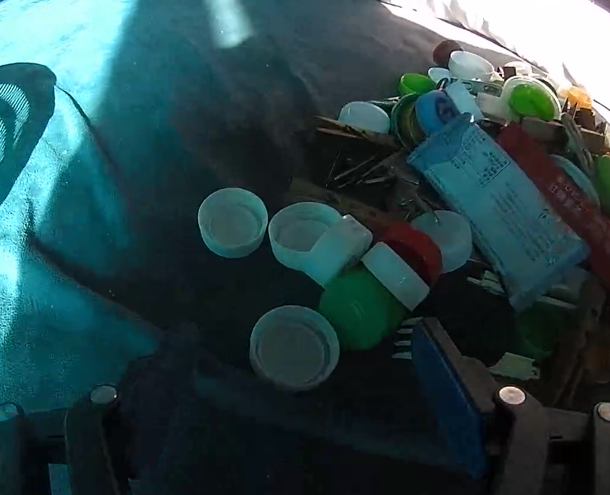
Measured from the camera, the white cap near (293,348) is 13 cm away.
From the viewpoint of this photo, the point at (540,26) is 30 cm away.
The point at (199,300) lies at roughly 14 cm from the camera.
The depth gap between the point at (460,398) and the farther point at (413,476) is 3 cm.
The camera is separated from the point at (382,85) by 25 cm.
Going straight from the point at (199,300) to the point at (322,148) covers 11 cm.
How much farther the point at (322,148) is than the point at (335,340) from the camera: 6 cm.
